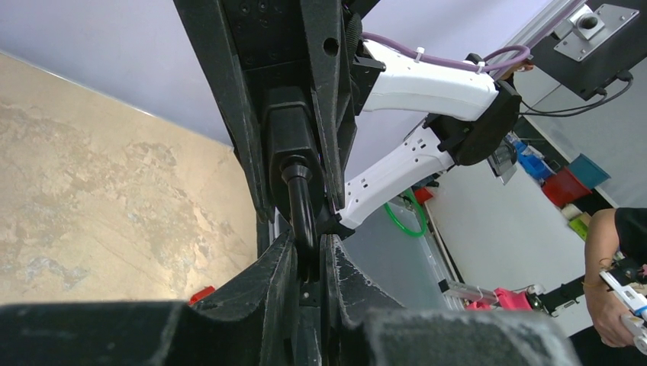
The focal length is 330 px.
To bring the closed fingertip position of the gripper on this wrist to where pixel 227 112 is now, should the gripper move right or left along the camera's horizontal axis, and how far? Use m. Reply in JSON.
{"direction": "left", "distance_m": 0.044}

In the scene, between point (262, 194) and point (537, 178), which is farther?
point (537, 178)

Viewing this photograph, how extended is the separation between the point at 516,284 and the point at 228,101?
265.0cm

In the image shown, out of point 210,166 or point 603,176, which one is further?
point 603,176

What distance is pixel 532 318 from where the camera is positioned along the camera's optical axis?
0.108 ft

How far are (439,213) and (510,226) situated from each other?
620 millimetres

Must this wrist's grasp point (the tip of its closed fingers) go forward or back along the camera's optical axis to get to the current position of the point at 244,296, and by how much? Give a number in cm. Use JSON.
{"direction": "back", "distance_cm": 7.2}

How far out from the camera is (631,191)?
6.952 ft

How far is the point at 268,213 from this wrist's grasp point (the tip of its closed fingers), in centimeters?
3.0

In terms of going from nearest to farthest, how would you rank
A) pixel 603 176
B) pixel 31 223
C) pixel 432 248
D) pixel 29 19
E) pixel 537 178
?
1. pixel 31 223
2. pixel 29 19
3. pixel 432 248
4. pixel 603 176
5. pixel 537 178

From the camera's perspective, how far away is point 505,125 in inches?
17.09

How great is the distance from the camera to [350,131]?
21.3 centimetres

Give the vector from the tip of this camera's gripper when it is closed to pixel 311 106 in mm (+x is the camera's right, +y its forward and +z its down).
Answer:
(-1, 21, -64)

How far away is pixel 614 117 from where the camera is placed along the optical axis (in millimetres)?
2329

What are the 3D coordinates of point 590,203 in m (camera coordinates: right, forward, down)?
(1.817, 2.255, 0.136)

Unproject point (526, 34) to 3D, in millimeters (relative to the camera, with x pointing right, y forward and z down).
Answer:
(409, 670, -308)

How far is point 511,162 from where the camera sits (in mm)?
952

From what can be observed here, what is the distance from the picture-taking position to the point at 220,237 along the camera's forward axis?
555 mm

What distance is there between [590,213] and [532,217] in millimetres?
347

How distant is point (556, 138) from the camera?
2.574 meters

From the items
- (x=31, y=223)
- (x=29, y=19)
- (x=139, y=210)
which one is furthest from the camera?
(x=29, y=19)

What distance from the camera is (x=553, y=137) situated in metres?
2.588

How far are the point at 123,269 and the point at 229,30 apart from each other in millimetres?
385

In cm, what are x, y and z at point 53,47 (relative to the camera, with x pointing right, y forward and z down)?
(-48.1, 57.0, -23.9)

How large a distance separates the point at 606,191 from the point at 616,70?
211.5 centimetres

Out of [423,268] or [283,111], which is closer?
[283,111]

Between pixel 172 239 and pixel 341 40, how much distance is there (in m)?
0.433
